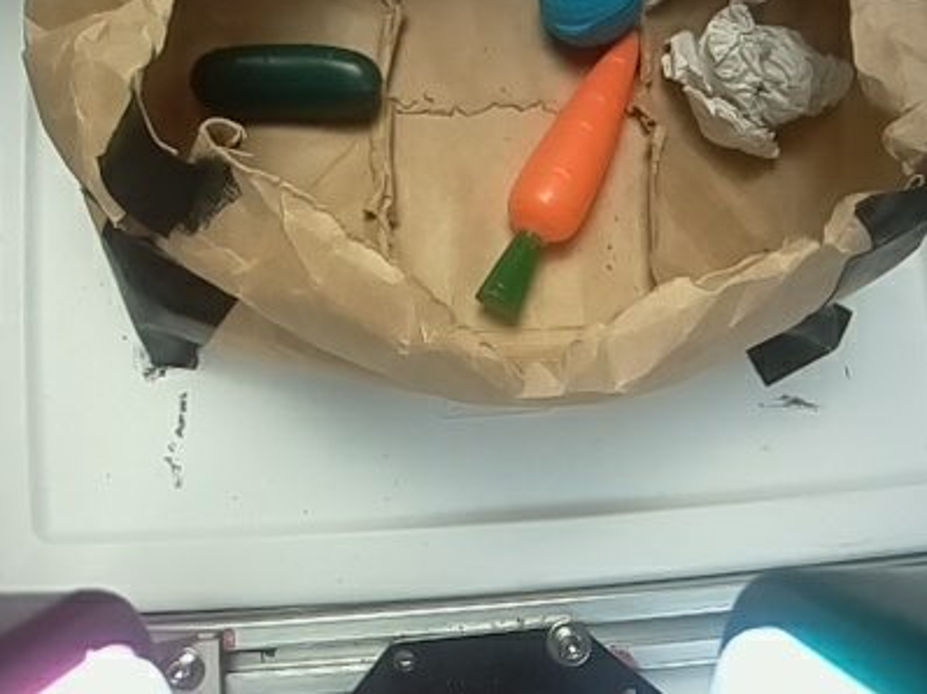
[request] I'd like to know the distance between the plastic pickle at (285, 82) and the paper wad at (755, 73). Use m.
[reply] 0.164
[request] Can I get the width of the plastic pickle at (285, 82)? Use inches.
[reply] 1.1
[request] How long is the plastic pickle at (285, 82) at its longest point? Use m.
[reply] 0.073
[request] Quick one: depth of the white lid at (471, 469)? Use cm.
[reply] 28.4
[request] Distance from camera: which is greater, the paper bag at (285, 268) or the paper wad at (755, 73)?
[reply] paper wad
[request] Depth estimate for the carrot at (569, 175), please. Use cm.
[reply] 27.2
